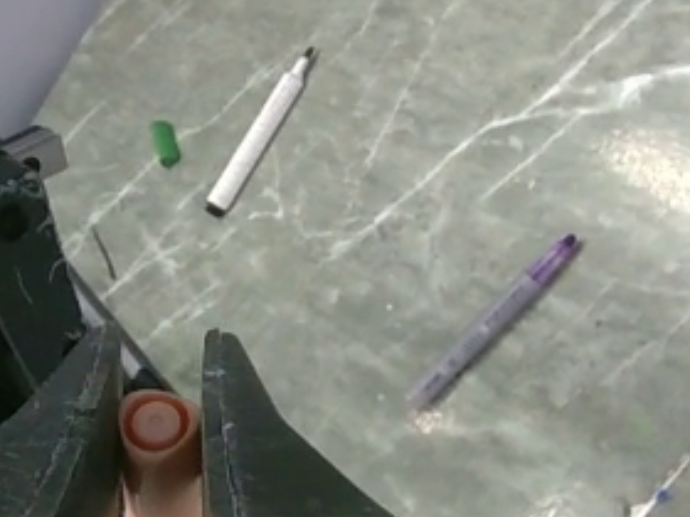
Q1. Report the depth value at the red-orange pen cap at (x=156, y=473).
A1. 0.126 m.

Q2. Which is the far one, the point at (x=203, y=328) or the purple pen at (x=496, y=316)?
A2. The point at (x=203, y=328).

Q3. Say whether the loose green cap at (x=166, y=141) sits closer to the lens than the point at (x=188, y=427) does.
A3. No.

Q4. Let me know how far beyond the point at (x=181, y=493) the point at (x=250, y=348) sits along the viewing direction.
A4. 0.396 m.

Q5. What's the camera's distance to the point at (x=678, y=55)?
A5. 0.439 m.

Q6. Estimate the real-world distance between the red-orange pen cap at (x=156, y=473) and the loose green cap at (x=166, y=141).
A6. 0.500 m.

